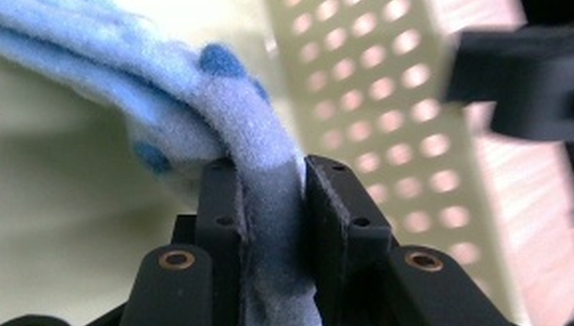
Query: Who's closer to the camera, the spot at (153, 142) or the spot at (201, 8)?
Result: The spot at (153, 142)
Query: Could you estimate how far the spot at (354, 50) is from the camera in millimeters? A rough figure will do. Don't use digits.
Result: Two hundred four millimetres
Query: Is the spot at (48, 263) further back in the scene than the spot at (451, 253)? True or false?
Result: False
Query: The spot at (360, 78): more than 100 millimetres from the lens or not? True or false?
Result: True
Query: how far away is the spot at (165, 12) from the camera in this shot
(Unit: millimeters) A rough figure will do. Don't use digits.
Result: One hundred eighty-six millimetres
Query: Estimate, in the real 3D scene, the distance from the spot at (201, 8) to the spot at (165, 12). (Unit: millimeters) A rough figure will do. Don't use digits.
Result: Twenty-one millimetres
